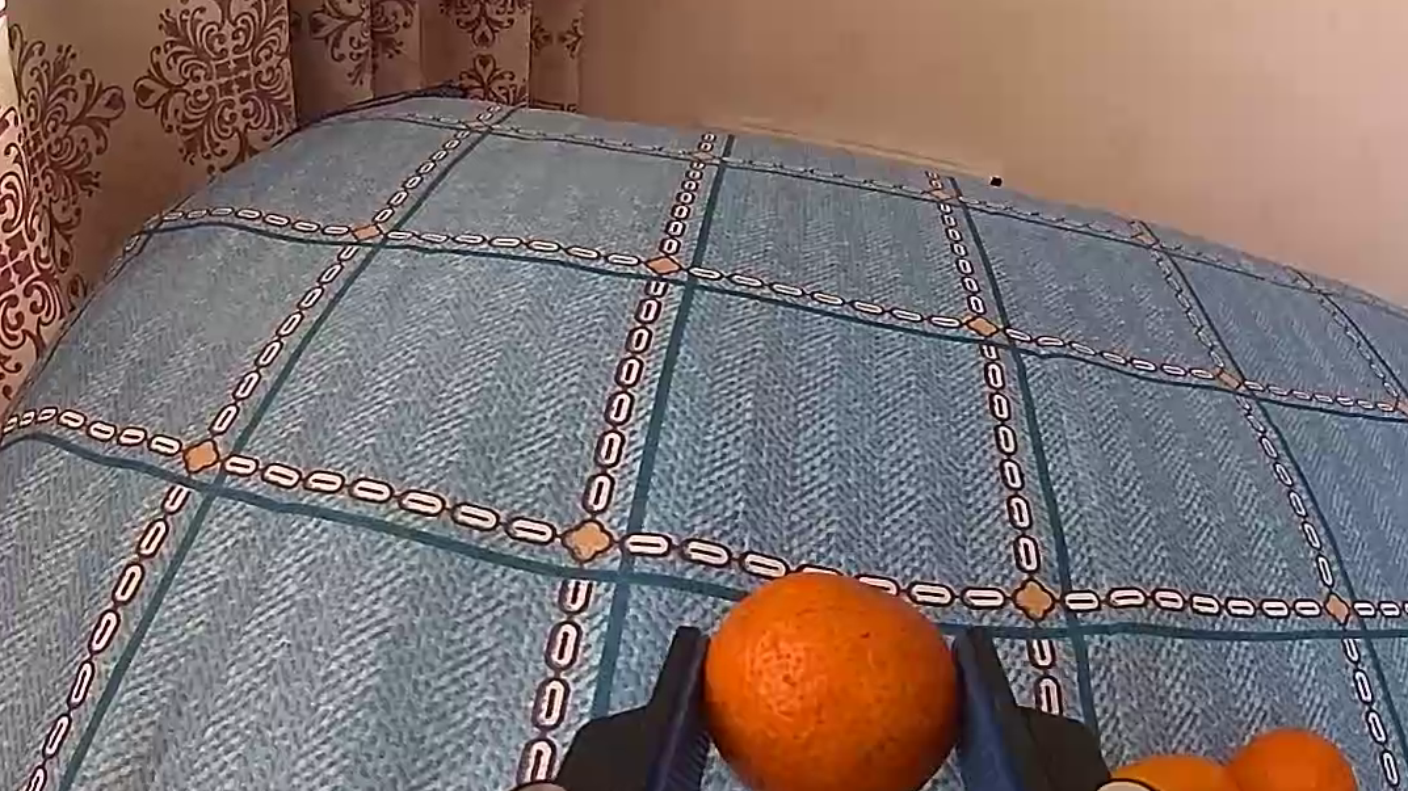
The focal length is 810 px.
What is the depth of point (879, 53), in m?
0.971
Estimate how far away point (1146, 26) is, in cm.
91.3
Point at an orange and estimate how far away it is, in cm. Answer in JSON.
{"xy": [831, 693], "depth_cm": 10.2}
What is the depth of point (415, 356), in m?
0.242
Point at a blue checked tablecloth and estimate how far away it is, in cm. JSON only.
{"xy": [375, 405], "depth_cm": 22.4}
